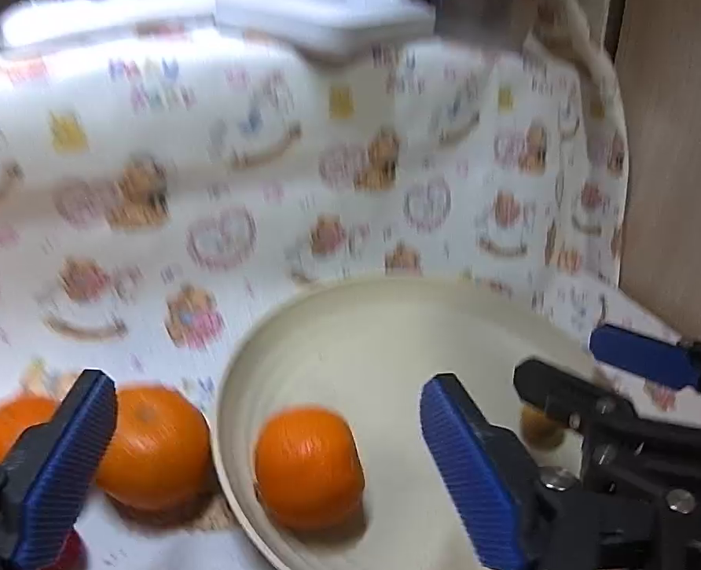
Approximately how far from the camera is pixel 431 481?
0.197 m

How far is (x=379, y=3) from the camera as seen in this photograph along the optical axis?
0.238 m

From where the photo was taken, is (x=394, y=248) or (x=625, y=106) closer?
(x=394, y=248)

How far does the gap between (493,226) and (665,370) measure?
16.5 centimetres

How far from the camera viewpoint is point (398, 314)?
0.271 m

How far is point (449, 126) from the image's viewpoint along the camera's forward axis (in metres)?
0.281

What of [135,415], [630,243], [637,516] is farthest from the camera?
[630,243]

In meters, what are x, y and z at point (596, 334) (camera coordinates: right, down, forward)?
(0.116, 0.024, 0.206)

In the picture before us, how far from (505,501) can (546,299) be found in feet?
1.036

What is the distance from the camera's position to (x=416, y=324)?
27.0 cm

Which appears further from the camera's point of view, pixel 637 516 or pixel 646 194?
pixel 646 194

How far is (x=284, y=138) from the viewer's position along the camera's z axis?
0.740ft

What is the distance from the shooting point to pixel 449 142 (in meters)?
0.289

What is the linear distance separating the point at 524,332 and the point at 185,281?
0.621ft

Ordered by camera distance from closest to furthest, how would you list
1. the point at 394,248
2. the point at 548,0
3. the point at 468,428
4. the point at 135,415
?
the point at 468,428, the point at 135,415, the point at 394,248, the point at 548,0

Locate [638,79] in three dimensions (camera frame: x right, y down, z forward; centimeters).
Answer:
(24.5, -15.8, 32.0)

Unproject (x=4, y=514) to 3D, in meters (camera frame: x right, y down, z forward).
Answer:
(-0.052, 0.038, 0.055)

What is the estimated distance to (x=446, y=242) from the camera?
0.311 meters

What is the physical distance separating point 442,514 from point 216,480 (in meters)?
0.095

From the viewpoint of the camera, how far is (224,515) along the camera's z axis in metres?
0.173

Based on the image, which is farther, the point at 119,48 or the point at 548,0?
the point at 548,0

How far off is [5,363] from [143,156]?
0.414ft

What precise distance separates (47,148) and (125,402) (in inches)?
4.26
